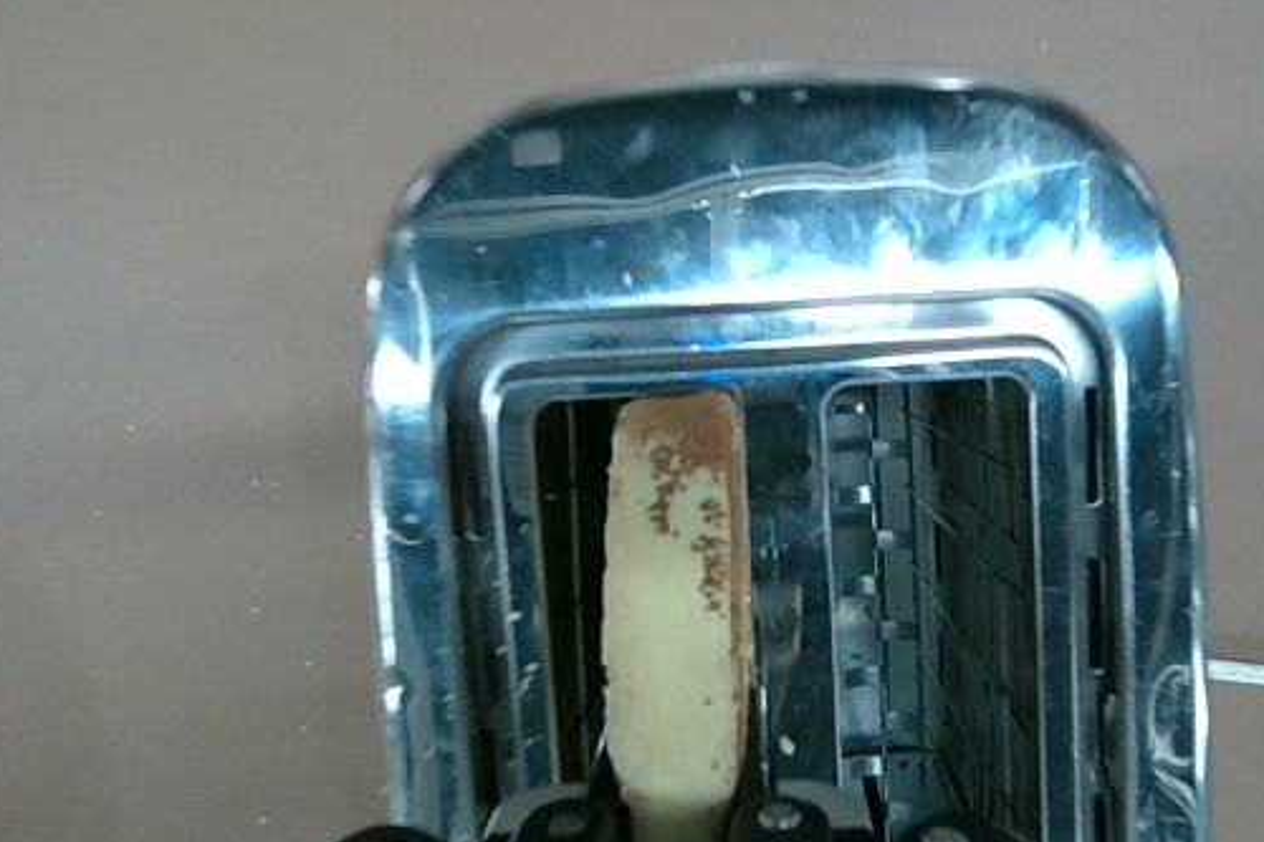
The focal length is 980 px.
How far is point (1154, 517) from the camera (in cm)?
17.6
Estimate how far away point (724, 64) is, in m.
0.34
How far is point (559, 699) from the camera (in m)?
0.18
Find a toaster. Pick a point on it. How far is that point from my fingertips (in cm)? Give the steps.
Where the fingertips would meet: at (692, 742), depth ≈ 16.4 cm
Toaster: at (916, 261), depth ≈ 16.9 cm
Ahead = object depth - fingertip depth = 16.9 - 16.4 = 0.5 cm
Right of the fingertips ≈ 3.8 cm
Down from the fingertips ≈ -8.1 cm
Straight-line distance = √(ahead² + right² + down²) = √(0.5² + 3.8² + (-8.1)²) = 9.0 cm
